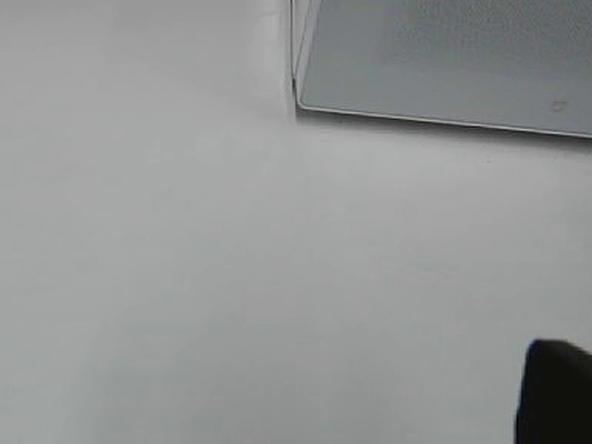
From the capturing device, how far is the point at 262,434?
1.246 feet

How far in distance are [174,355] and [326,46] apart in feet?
0.705

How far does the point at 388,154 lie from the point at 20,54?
277 mm

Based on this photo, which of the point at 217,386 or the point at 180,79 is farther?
the point at 180,79

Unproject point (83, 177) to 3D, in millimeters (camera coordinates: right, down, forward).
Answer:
(-135, -28, 473)

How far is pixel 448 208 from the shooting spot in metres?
0.500

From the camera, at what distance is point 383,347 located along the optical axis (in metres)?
0.424

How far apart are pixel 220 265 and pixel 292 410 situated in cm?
9.8

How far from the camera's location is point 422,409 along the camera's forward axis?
404mm

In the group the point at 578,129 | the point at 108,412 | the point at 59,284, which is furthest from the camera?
the point at 578,129

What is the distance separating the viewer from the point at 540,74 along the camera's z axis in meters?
0.503

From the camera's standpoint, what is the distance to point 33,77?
52.8cm

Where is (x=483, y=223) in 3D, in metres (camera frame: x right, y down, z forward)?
(0.117, 0.001, 0.495)

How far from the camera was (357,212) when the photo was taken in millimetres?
486

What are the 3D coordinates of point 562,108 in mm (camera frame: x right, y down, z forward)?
(175, -76, 526)

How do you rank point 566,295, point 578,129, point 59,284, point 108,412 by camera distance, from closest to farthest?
point 108,412 < point 59,284 < point 566,295 < point 578,129

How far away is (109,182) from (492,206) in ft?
0.808

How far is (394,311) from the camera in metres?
0.442

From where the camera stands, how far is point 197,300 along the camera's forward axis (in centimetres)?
42.6

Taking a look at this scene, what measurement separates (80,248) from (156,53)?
194mm

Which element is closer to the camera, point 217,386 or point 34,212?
point 217,386

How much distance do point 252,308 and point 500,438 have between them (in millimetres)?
143

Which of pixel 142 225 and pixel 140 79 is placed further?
pixel 140 79
